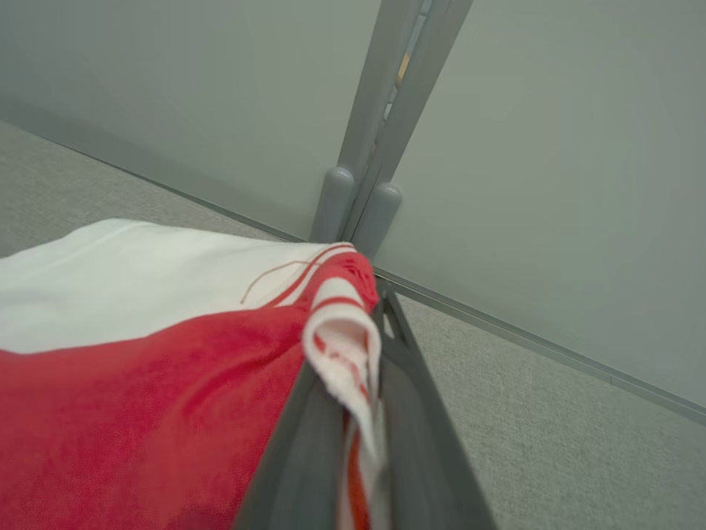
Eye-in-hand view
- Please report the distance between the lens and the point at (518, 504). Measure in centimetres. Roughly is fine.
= 16
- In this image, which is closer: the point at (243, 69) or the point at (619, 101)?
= point at (619, 101)
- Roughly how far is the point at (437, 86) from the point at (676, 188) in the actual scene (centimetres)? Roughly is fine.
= 27
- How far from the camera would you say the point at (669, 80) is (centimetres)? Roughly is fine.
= 31
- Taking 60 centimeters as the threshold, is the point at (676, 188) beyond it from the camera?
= No
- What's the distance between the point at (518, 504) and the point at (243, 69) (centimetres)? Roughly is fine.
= 45
